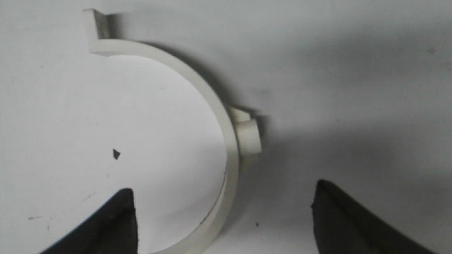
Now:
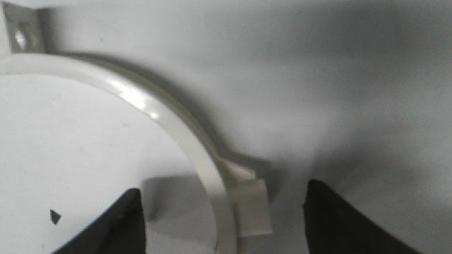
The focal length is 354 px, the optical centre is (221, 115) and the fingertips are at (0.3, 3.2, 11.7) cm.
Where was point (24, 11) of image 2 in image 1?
[101, 15]
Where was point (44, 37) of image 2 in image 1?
[110, 32]
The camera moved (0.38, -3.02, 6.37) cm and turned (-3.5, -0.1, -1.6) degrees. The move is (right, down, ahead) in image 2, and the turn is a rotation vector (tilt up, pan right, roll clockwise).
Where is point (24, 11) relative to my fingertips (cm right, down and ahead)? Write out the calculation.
In image 1: (101, 15)
Lens distortion: small
Without the rotation = (101, 15) rotated by (3.5, 0.1, 1.6) degrees = (103, -12)
Disparity in x = 103 − 24 = 79 px
Pixels from centre = 103 − 221 = -118 px
Depth = (focal length × move right − pixels from centre × move ahead) ÷ disparity = (354 × 0.38 − (-118) × 6.37) ÷ 79 = (134.52 − (-751.66)) ÷ 79 = 886.18 ÷ 79 = 11.2 cm
Right of the camera = (x − centre x) × depth ÷ focal length = (24 − 221) × 11.2 ÷ 354 = -6.2 cm
Down from the camera = (y − centre y) × depth ÷ focal length = (11 − 115) × 11.2 ÷ 354 = -3.3 cm
From the fingertips = (right, down, depth) − fingertips = (-6.2, -3.3, 11.2) − (0.3, 3.2, 11.7) = (-6.5, -6.5, -0.5) cm
Between the fingers? no
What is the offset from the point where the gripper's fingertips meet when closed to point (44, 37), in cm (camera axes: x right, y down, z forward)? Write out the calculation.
In image 1: (110, 32)
Lens distortion: small
Without the rotation = (110, 32) rotated by (3.5, 0.1, 1.6) degrees = (112, 6)
Disparity in x = 112 − 44 = 68 px
Pixels from centre = 112 − 221 = -109 px
Depth = (focal length × move right − pixels from centre × move ahead) ÷ disparity = (354 × 0.38 − (-109) × 6.37) ÷ 68 = (134.52 − (-694.33)) ÷ 68 = 828.85 ÷ 68 = 12.2 cm
Right of the camera = (x − centre x) × depth ÷ focal length = (44 − 221) × 12.2 ÷ 354 = -6.1 cm
Down from the camera = (y − centre y) × depth ÷ focal length = (37 − 115) × 12.2 ÷ 354 = -2.7 cm
From the fingertips = (right, down, depth) − fingertips = (-6.1, -2.7, 12.2) − (0.3, 3.2, 11.7) = (-6.4, -5.9, 0.5) cm
Between the fingers? no
